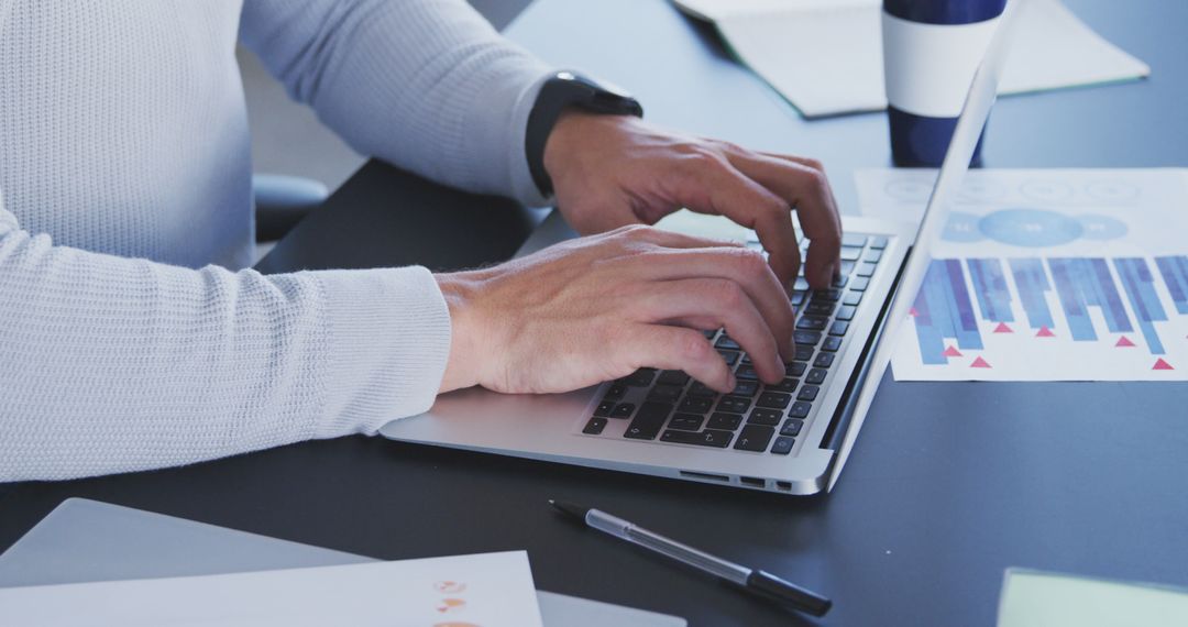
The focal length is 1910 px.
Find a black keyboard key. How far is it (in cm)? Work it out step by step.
Location: (699, 438)
Endpoints: (661, 437), (732, 437)
Apparent size = 732 - 661 = 71 px
Actual size ≈ 3.7 cm
Distance from the camera = focal length × actual size / apparent size = 1910 × 3.7 / 71 = 99.5 cm
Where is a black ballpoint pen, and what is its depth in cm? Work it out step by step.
Location: (701, 561)
Endpoints: (549, 502), (827, 608)
Apparent size = √((827 - 549)² + (608 - 502)²) = 298 px
Actual size ≈ 14.1 cm
Distance from the camera = focal length × actual size / apparent size = 1910 × 14.1 / 298 = 90.4 cm
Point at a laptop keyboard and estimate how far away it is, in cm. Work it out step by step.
Location: (751, 398)
Endpoints: (584, 433), (887, 243)
Apparent size = √((887 - 584)² + (433 - 243)²) = 358 px
Actual size ≈ 19.0 cm
Distance from the camera = focal length × actual size / apparent size = 1910 × 19.0 / 358 = 101.4 cm
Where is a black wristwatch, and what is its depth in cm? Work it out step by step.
Location: (558, 103)
Endpoints: (524, 151), (605, 84)
Apparent size = √((605 - 524)² + (151 - 84)²) = 105 px
Actual size ≈ 6.9 cm
Distance from the camera = focal length × actual size / apparent size = 1910 × 6.9 / 105 = 125.5 cm
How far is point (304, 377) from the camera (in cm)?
99.6
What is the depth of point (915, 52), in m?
1.249
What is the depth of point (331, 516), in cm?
96.5
